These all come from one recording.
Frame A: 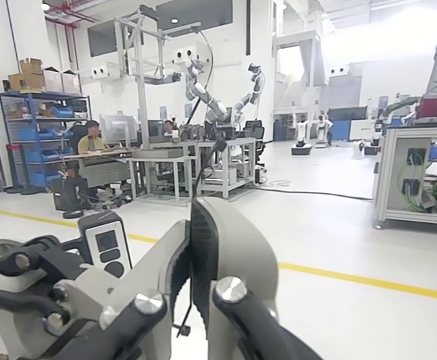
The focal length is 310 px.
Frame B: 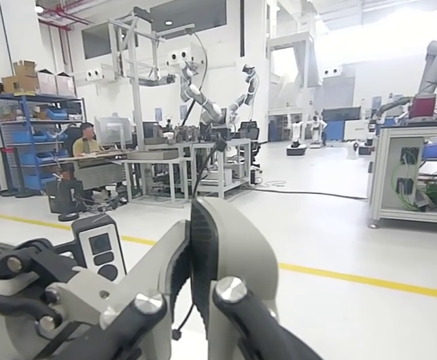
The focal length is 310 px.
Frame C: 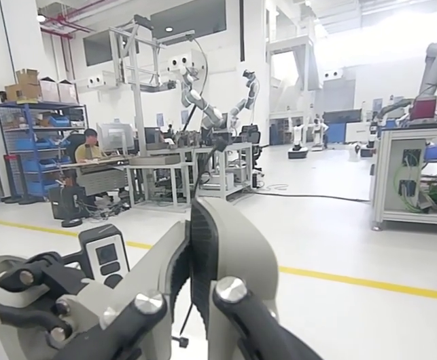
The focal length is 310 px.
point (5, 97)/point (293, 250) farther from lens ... point (5, 97)
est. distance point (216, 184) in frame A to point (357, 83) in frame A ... 14 ft
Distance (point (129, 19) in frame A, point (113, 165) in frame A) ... 6 ft
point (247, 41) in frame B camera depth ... 21 ft
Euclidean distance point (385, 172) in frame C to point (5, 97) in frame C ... 15 ft
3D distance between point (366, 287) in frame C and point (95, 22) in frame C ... 25 ft
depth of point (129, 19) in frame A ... 13 ft
